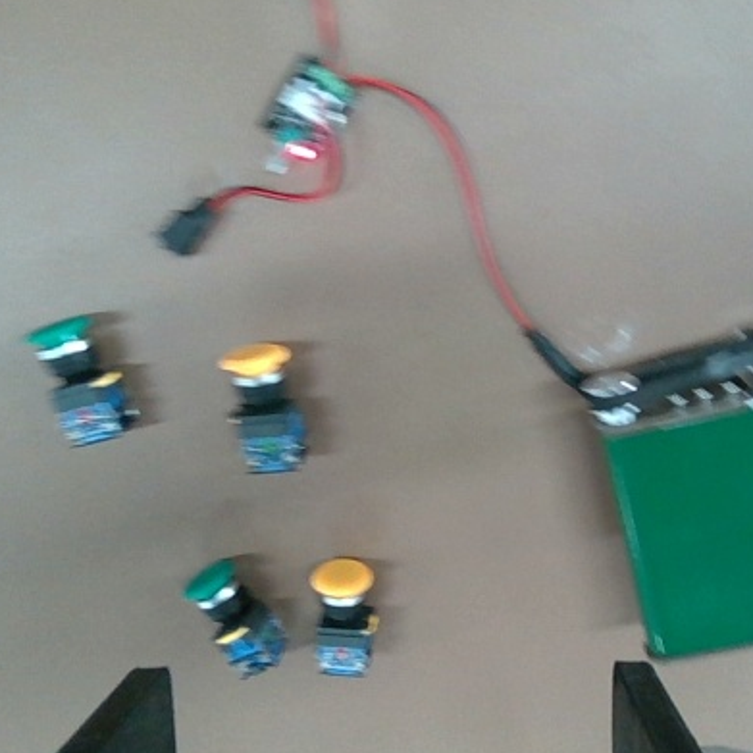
If you cropped rows off the bottom of the photo one at a time, which of the black connector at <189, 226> or the yellow-capped button at <343, 578> would disappear first?
Answer: The yellow-capped button.
To start with the rightmost of the two items in the image, which should the arm pick up, the black connector or the yellow-capped button at <343, 578>?
Answer: The yellow-capped button.
If the black connector and the yellow-capped button at <343, 578> were swept leftward together in the camera's view, which of the black connector or the yellow-capped button at <343, 578> would be at the back, liable to be bumped from behind?
Answer: The yellow-capped button.
